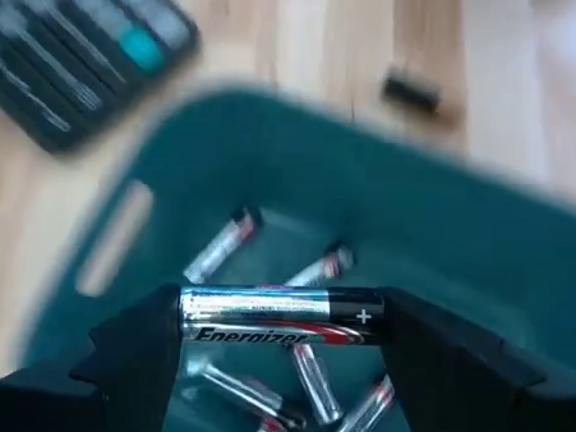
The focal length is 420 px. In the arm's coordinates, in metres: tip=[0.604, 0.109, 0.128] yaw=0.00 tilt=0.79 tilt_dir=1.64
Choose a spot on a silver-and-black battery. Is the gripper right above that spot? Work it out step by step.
Silver-and-black battery: pixel (281, 317)
Where the gripper would land: (283, 305)
Gap right in the image ≈ -0.001 m
Gap up in the image ≈ -0.006 m
Image right, in the arm's axes = (cos(yaw), sin(yaw)) = (cos(0.00), sin(0.00)) = (1.000, 0.000)
Image up, in the arm's axes = (-sin(yaw), cos(yaw)) = (0.000, 1.000)
Move = gap right * image right + gap up * image up = -0.001 * (1.000, 0.000) + (-0.006) * (0.000, 1.000) = (-0.001, -0.006) m
Goal = tip + move = (0.604, 0.109) + (-0.001, -0.006) = (0.603, 0.103) m
Distance to move = sqrt((-0.001)^2 + (-0.006)^2) = 0.006 m
Lined up (within 0.02 m)? 0.006 < 0.02, so yes
